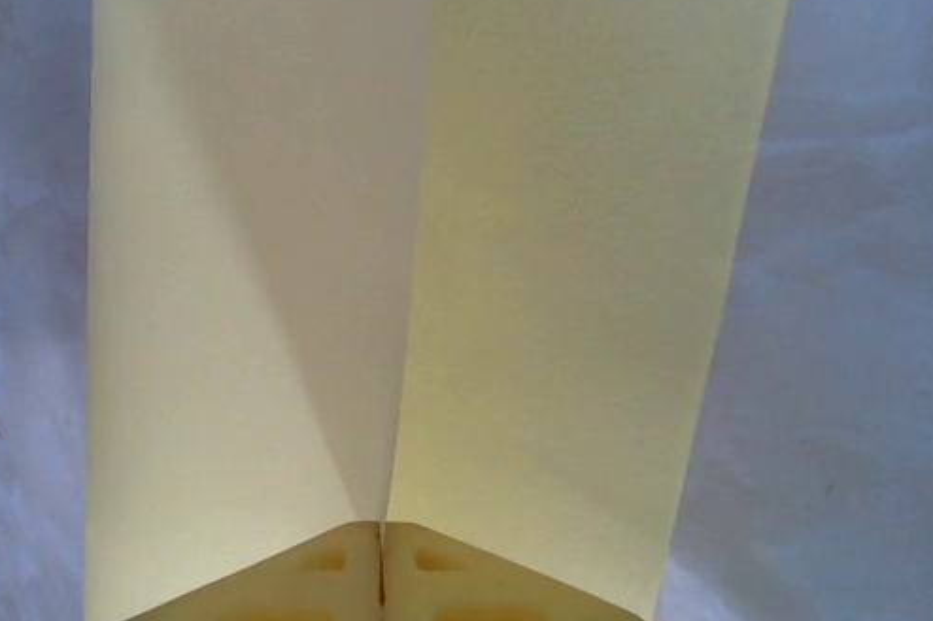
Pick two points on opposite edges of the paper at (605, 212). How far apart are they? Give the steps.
Real size ≈ 4.4 cm
Opposite edges: (425, 175), (734, 240)
Apparent size = sqrt((734 - 425)^2 + (240 - 175)^2) = 316 px
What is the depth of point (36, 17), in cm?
17.9
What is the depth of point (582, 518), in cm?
10.5
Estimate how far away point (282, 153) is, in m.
0.132
